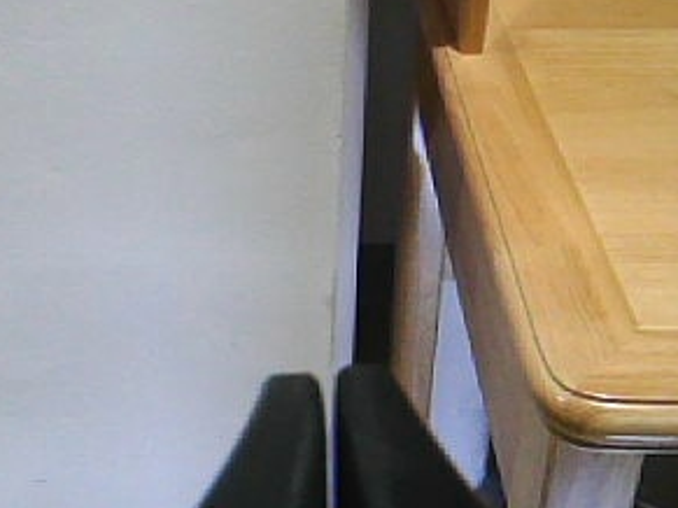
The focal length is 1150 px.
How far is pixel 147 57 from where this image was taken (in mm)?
592

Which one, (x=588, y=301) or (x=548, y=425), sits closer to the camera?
(x=548, y=425)

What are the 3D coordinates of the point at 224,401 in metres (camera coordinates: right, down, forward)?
(-0.076, 0.098, 0.778)

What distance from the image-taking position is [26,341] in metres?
0.724

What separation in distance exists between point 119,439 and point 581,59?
15.44 inches

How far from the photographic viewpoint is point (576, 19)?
27.89 inches

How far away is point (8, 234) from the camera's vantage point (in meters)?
0.664

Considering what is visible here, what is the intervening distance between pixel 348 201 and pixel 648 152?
0.215m

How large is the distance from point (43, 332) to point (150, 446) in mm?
123

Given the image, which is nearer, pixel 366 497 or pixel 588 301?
pixel 366 497

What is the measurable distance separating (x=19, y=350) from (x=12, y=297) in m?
0.045

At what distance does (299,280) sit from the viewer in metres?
0.720

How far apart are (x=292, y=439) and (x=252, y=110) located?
602 millimetres

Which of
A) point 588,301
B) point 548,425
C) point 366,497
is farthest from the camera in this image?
point 588,301

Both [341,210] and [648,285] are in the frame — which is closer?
[648,285]

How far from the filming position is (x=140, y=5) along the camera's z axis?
63.6 cm

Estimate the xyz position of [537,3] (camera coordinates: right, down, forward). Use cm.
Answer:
(12.6, -15.9, 72.9)

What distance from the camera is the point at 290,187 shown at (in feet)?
2.344

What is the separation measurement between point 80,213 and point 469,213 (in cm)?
23.2

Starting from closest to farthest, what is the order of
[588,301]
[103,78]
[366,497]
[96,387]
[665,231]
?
[366,497], [588,301], [665,231], [103,78], [96,387]

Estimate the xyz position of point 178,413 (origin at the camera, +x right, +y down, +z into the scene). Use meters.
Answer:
(-0.107, 0.106, 0.780)

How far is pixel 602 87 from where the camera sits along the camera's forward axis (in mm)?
633

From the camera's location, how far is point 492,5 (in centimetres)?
72.5
